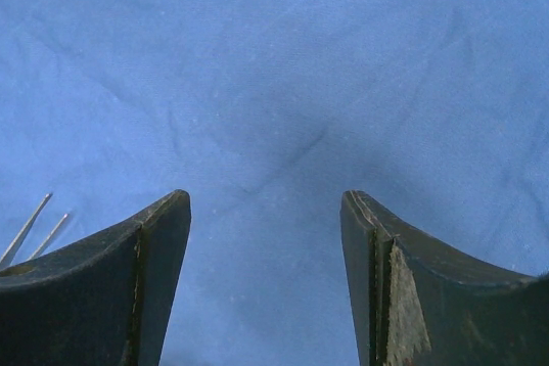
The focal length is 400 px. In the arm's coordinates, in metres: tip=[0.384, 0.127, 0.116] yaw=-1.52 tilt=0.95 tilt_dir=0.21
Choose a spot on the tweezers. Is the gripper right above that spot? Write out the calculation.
Tweezers: pixel (11, 249)
Spot straight below the gripper: (299, 188)
Gap right in the image: about -0.198 m
Gap up in the image: about -0.045 m
Image right, in the arm's axes = (cos(yaw), sin(yaw)) = (cos(-1.52), sin(-1.52)) = (0.051, -0.999)
Image up, in the arm's axes = (-sin(yaw), cos(yaw)) = (0.999, 0.051)
Move = gap right * image right + gap up * image up = -0.198 * (0.051, -0.999) + (-0.045) * (0.999, 0.051) = (-0.055, 0.196) m
Target = tip + move = (0.384, 0.127) + (-0.055, 0.196) = (0.329, 0.323) m
Distance to move = sqrt((-0.055)^2 + 0.196^2) = 0.204 m
Lined up (within 0.02 m)? 0.204 >= 0.02, so no
